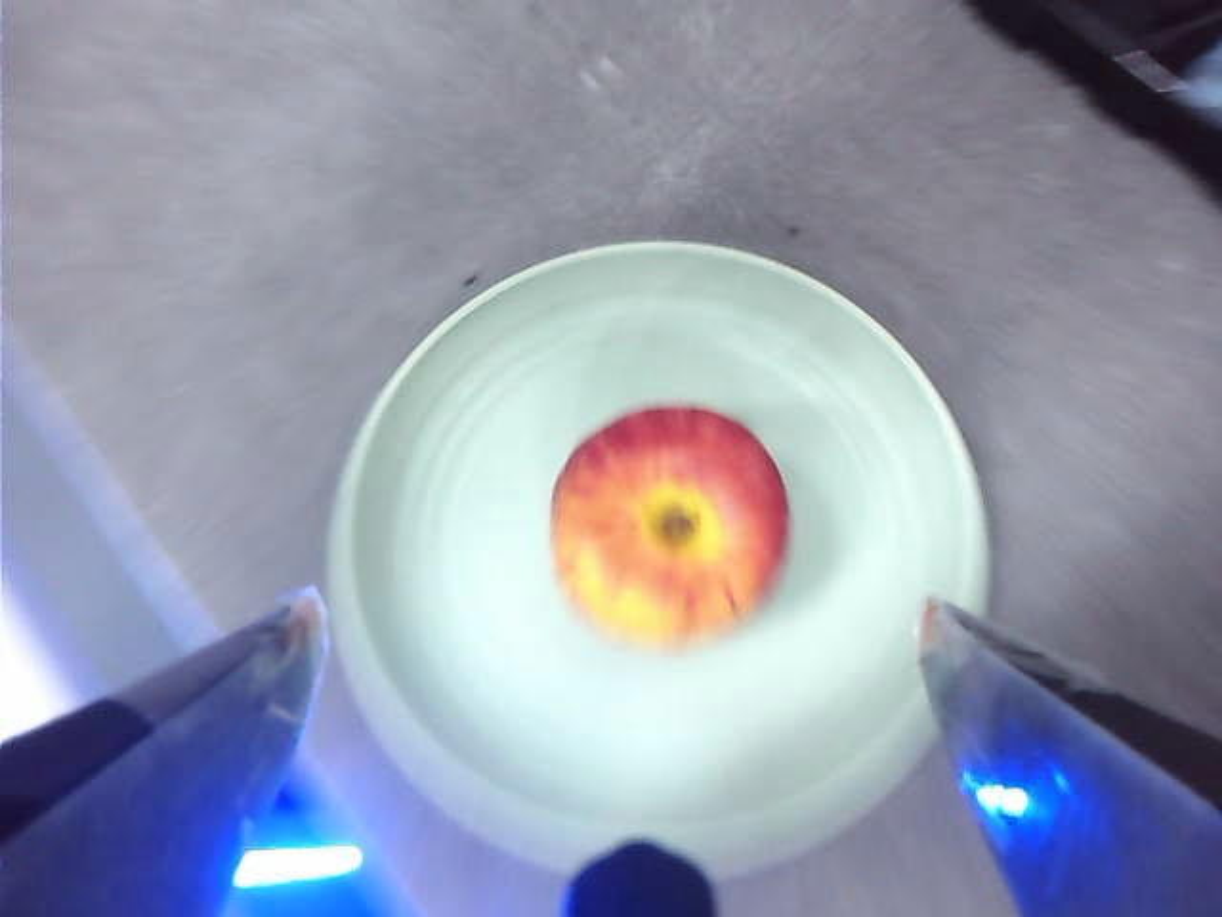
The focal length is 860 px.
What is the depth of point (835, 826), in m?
0.264
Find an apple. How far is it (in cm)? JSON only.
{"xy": [669, 501], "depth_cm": 22.2}
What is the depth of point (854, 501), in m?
0.290
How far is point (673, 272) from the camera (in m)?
0.317
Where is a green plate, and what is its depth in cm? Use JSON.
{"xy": [566, 744], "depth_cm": 26.9}
